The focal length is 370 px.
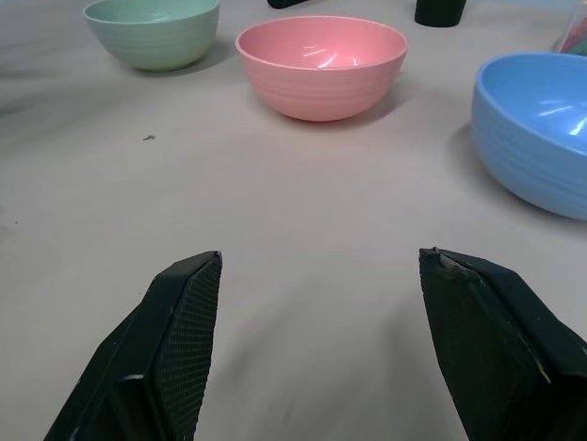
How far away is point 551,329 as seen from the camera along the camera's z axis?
6.1cm

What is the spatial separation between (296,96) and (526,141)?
143mm

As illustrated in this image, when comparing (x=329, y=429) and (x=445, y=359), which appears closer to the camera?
(x=445, y=359)

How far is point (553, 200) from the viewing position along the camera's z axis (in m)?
0.189

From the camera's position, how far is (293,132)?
0.284 meters

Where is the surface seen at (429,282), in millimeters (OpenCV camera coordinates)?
(35, 16, 97)

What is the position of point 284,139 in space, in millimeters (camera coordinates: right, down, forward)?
(-7, -60, 276)

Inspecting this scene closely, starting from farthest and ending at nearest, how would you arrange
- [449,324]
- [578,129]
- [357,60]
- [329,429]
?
[357,60]
[578,129]
[329,429]
[449,324]

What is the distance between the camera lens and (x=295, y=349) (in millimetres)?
143

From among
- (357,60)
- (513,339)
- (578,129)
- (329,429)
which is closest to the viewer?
(513,339)

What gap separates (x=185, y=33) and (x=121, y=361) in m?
0.345

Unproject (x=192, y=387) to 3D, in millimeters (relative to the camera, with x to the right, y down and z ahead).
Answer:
(-20, 33, 73)

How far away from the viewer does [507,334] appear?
0.204 ft

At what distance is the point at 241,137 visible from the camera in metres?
0.280

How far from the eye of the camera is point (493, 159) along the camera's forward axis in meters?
0.204

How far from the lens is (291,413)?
0.417 ft

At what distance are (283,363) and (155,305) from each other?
3.23 inches

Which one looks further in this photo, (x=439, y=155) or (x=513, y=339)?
(x=439, y=155)

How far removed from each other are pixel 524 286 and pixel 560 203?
151 millimetres

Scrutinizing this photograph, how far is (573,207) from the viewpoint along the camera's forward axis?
0.186m

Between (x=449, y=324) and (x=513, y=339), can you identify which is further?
(x=449, y=324)

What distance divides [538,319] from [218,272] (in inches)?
2.82

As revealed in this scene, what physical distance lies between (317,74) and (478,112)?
9.8 centimetres
